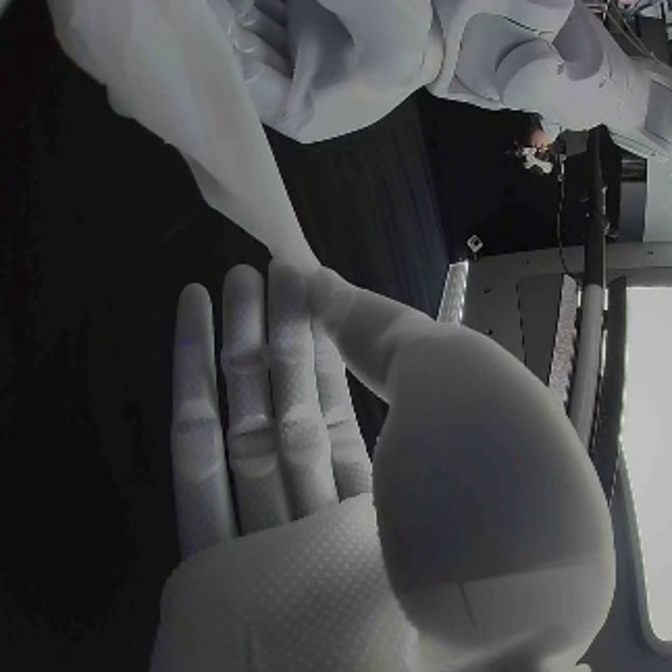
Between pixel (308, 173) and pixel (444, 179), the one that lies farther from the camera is pixel (444, 179).
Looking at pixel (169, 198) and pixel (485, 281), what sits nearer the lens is pixel (169, 198).
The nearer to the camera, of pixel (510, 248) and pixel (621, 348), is pixel (621, 348).
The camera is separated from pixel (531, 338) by 186 centimetres.
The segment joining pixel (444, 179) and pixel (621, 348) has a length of 277 centimetres.
